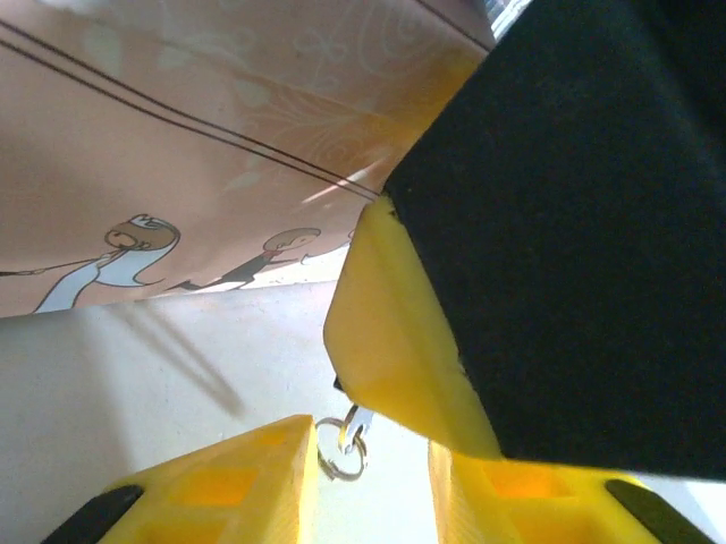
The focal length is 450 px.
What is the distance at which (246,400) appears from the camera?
10.6 centimetres

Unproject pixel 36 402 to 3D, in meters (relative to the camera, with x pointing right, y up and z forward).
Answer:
(-0.058, -0.023, 0.078)

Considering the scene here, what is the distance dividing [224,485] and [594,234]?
0.07m

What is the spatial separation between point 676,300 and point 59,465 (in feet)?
0.31

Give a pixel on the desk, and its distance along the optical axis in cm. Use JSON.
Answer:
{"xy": [126, 375], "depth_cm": 9.1}

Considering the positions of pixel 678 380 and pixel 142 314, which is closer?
pixel 678 380

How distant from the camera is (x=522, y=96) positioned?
0.05 meters

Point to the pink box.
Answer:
(171, 170)

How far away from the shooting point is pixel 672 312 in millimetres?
40

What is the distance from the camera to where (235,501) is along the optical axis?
0.07 m

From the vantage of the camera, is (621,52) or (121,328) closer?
(621,52)

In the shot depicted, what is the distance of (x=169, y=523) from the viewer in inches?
2.27

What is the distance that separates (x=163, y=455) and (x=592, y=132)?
9.2cm

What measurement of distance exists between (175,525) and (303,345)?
70mm

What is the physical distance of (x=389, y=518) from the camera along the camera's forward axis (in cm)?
11.8

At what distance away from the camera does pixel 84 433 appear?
0.08m

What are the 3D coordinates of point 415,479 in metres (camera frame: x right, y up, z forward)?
(0.015, -0.061, 0.131)

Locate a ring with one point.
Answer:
[342,452]

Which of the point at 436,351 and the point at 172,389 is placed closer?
the point at 436,351

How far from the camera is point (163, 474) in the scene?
6.7 cm
